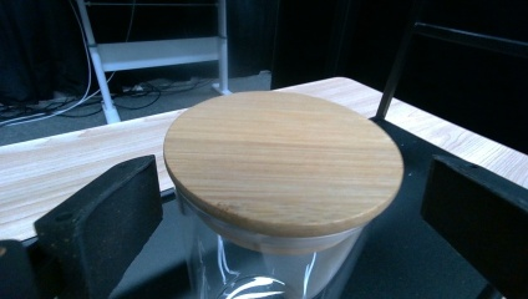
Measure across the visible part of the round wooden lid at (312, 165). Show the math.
Physical size ≈ 6.1 cm
Opposite edges: (165, 156), (401, 172)
Apparent size = sqrt((401 - 165)^2 + (172 - 156)^2) = 237 px
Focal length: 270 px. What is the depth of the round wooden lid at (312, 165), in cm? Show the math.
Distance from the camera = focal length * physical size / apparent size = 270 * 6.1 / 237 = 6.9 cm
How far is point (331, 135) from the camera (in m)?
0.084
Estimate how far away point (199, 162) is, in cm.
6.7
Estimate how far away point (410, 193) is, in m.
0.256
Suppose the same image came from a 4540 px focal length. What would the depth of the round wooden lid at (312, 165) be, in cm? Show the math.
Distance from the camera = focal length * physical size / apparent size = 4540 * 6.1 / 237 = 116.9 cm
